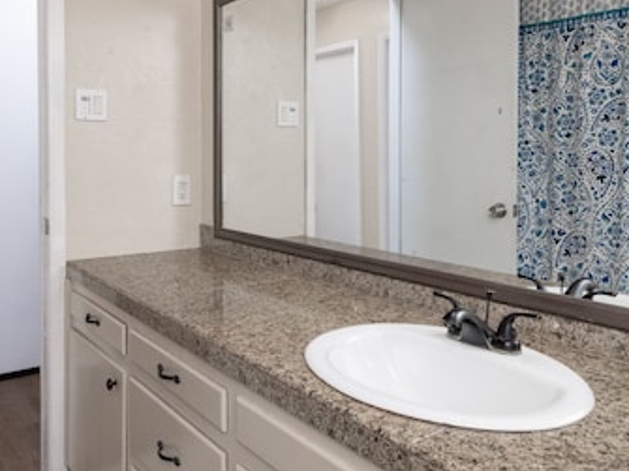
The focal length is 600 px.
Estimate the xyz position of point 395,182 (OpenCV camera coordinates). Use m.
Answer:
(0.21, -0.14, 1.59)

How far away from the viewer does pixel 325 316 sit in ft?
4.50

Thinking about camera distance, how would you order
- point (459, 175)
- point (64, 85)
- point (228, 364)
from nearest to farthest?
point (228, 364), point (459, 175), point (64, 85)

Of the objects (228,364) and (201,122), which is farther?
(201,122)

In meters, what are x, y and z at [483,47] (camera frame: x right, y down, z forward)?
(0.37, -0.42, 1.36)

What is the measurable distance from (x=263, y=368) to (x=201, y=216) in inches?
56.2

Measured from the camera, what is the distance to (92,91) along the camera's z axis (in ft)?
6.72

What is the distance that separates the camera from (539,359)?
1077mm

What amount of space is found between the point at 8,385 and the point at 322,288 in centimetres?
217

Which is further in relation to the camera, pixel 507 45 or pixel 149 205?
pixel 149 205

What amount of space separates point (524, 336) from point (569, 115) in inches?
17.6

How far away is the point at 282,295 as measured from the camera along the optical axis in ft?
5.14

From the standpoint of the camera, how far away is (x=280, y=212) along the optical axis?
78.5 inches

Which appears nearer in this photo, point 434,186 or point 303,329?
point 303,329

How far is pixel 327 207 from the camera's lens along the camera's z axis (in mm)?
1810

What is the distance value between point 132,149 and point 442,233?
4.11ft

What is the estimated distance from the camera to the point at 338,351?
44.1 inches

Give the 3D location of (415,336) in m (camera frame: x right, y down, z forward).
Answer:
(0.20, 0.20, 1.21)

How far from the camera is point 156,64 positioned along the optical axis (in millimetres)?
2209

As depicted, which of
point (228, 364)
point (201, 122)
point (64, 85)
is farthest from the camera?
point (201, 122)

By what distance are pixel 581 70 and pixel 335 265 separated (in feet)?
2.70

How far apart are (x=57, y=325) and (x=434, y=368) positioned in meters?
1.45

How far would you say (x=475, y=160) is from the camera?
140 cm
